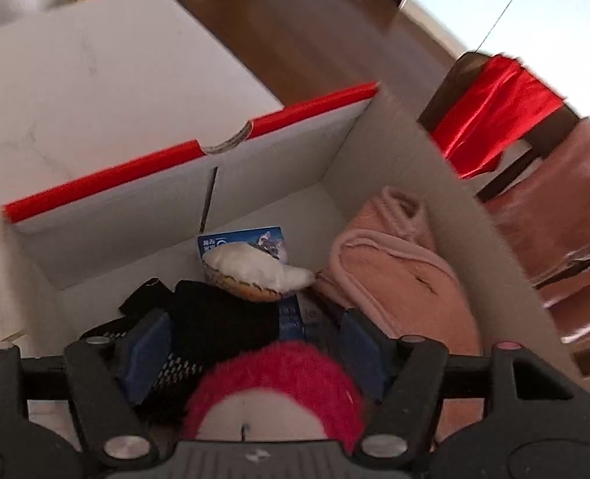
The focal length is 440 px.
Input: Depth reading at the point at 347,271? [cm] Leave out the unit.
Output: 20.8
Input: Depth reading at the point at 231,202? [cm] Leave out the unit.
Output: 26.2
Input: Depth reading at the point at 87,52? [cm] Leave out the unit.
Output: 32.4
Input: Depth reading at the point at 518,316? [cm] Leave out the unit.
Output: 20.9
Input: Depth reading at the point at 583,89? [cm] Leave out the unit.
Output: 132.7
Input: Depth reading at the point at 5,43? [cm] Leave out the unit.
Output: 30.5
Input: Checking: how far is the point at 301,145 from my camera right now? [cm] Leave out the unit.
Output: 24.5
